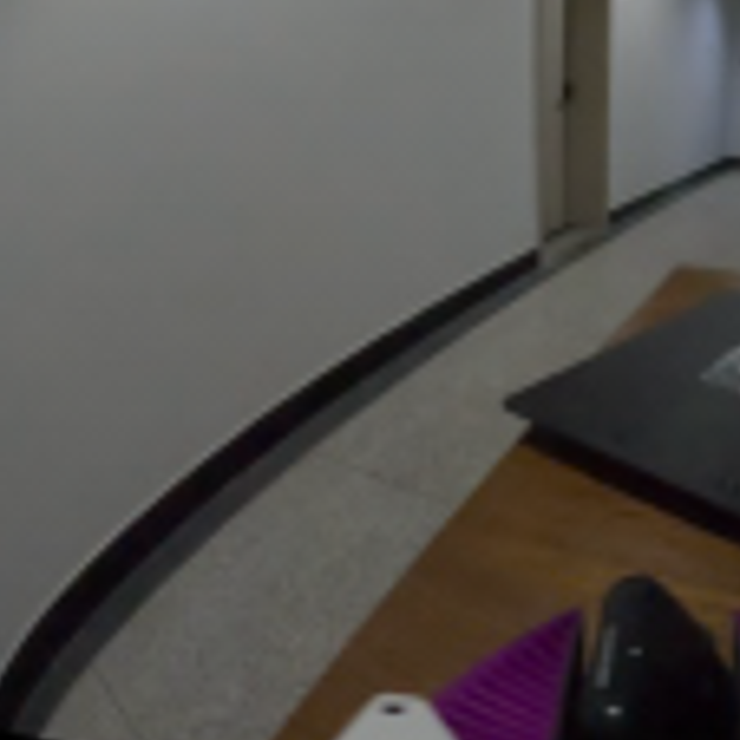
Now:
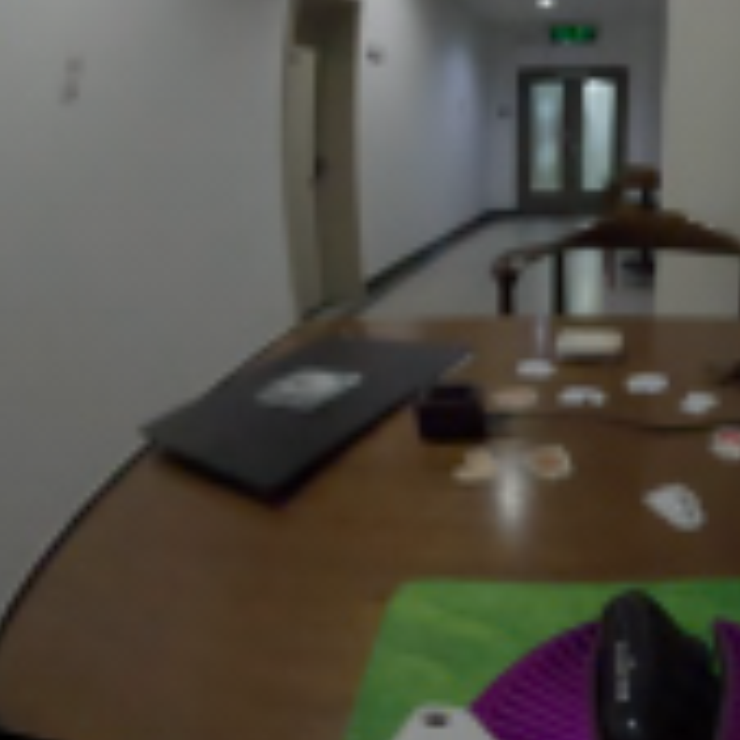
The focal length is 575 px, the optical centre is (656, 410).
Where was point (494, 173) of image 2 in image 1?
[736, 120]
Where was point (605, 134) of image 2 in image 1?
out of view
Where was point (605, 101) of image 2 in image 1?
out of view
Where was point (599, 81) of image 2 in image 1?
out of view
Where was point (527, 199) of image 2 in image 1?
out of view
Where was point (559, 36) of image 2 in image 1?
out of view
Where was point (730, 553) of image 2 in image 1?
out of view
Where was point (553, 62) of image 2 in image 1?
out of view
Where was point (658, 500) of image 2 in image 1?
out of view
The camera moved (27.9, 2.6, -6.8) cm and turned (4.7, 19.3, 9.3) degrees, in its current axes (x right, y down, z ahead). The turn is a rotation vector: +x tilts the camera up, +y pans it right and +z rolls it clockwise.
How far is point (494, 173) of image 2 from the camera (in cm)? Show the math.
Same point in image 1: (736, 120)
Lens distortion: too large to triangulate
Estimated depth ≈ 638.8 cm
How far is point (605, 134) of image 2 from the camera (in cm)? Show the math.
Same point in image 1: out of view, so can't triangulate
Estimated depth ≈ 631.0 cm
